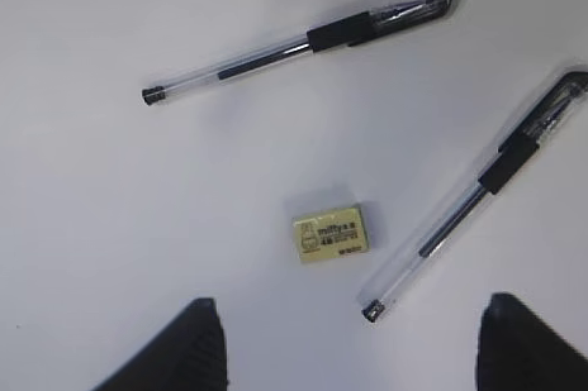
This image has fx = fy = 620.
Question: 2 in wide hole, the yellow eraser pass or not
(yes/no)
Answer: yes

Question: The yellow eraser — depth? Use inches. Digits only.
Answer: 11.3

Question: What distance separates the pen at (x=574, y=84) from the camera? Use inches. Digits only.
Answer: 10.8

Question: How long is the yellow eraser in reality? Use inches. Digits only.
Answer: 1.3

